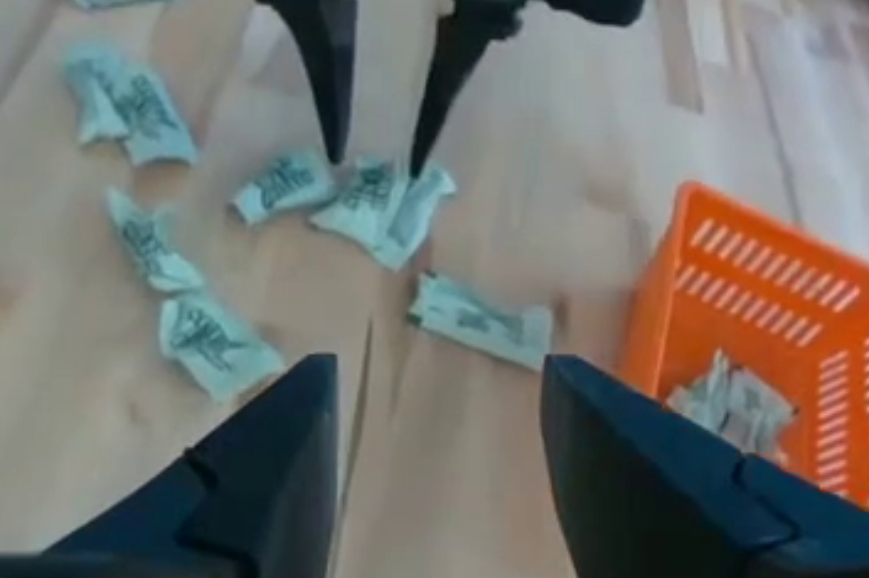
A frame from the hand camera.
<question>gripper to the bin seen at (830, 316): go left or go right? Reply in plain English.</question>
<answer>For the bin seen at (830, 316), it's right.</answer>
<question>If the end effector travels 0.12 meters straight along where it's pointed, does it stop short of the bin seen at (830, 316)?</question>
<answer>Yes.</answer>
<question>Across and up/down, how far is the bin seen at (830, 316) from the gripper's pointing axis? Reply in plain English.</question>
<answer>You'd move 0.189 meters to the right and 0.092 meters down.</answer>
